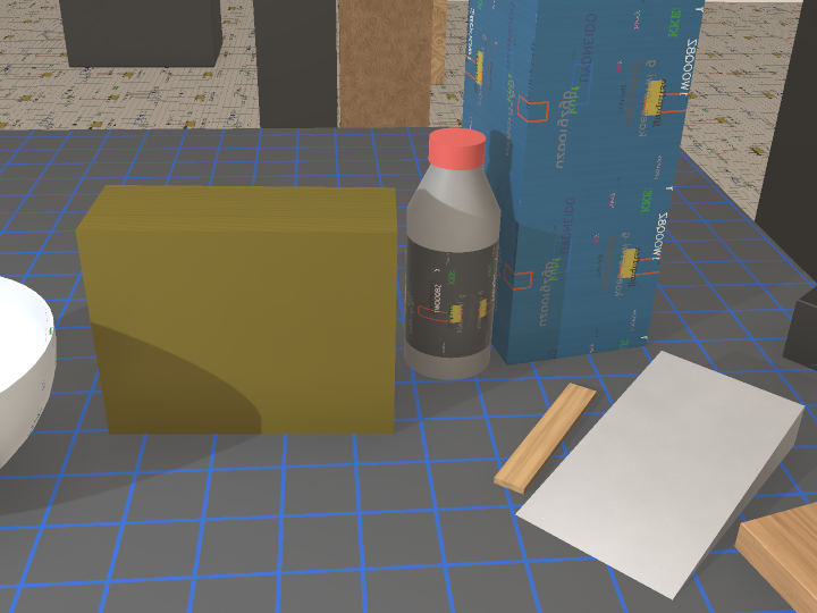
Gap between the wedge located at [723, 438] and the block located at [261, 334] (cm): 8.4
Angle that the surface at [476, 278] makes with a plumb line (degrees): 0
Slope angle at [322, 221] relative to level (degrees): 0
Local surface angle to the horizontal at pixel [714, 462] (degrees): 10
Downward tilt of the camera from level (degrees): 29
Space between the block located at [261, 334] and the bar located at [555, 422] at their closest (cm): 6.2
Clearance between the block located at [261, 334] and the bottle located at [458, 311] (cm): 1.4
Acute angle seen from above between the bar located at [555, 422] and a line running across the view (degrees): 59
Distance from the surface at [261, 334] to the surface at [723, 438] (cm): 23.6
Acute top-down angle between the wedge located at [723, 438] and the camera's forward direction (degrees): 39
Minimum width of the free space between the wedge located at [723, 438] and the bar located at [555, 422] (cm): 0.5
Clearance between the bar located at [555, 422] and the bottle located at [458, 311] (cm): 5.0
